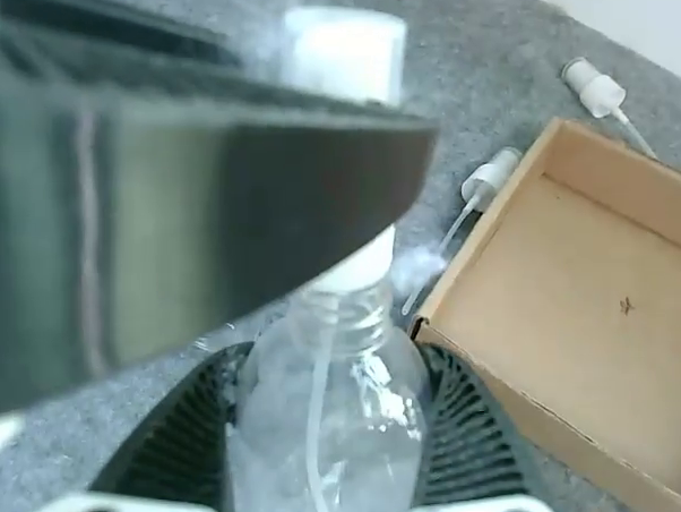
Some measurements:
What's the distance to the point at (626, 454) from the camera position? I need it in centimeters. Estimated at 22.9 centimeters.
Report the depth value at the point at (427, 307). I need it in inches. The depth is 8.9 inches.
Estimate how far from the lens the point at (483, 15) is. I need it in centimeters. It's about 40.1 centimeters away.
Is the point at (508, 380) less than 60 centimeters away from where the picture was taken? yes
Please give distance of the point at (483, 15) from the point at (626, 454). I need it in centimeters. 32.8 centimeters or so.
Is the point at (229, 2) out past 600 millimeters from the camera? no
